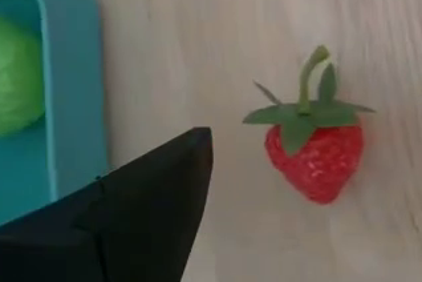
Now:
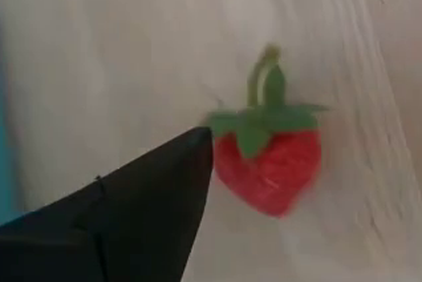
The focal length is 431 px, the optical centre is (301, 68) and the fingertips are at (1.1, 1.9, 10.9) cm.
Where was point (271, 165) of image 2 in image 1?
[317, 157]
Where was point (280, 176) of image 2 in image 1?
[325, 167]
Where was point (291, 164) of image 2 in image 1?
[335, 157]
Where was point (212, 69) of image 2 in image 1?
[273, 69]
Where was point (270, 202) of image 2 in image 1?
[315, 191]
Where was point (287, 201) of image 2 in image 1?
[331, 191]
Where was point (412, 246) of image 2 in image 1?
out of view
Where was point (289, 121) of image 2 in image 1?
[333, 118]
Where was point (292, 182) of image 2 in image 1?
[336, 174]
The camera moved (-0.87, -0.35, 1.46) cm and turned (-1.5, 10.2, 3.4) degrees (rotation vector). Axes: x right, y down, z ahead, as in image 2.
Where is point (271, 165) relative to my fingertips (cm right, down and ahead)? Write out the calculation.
Same point in image 1: (317, 157)
Lens distortion: small
Without the rotation = (317, 157) rotated by (1.5, -10.2, -3.4) degrees = (245, 147)
Disparity in x = 245 − 271 = -26 px
Pixels from centre = 245 − 301 = -56 px
Depth = (focal length × move right − pixels from centre × move ahead) / disparity = (431 × (-0.87) − (-56) × 1.46) / (-26) = (-374.97 − (-81.76)) / (-26) = -293.21 / (-26) = 11.3 cm
Right of the camera = (x − centre x) × depth / focal length = (271 − 301) × 11.3 / 431 = -0.8 cm
Down from the camera = (y − centre y) × depth / focal length = (165 − 68) × 11.3 / 431 = 2.5 cm
Offset = (right, down, depth) − fingertips = (-0.8, 2.5, 11.3) − (1.1, 1.9, 10.9) = (-1.9, 0.6, 0.4) cm
Is that point where the fingertips would close? yes
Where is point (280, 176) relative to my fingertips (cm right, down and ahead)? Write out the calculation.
Same point in image 1: (325, 167)
Lens distortion: small
Without the rotation = (325, 167) rotated by (1.5, -10.2, -3.4) degrees = (254, 156)
Disparity in x = 254 − 280 = -26 px
Pixels from centre = 254 − 301 = -47 px
Depth = (focal length × move right − pixels from centre × move ahead) / disparity = (431 × (-0.87) − (-47) × 1.46) / (-26) = (-374.97 − (-68.62)) / (-26) = -306.35 / (-26) = 11.8 cm
Right of the camera = (x − centre x) × depth / focal length = (280 − 301) × 11.8 / 431 = -0.6 cm
Down from the camera = (y − centre y) × depth / focal length = (176 − 68) × 11.8 / 431 = 3.0 cm
Offset = (right, down, depth) − fingertips = (-0.6, 3.0, 11.8) − (1.1, 1.9, 10.9) = (-1.7, 1.1, 0.9) cm
Is that point where the fingertips would close? maybe
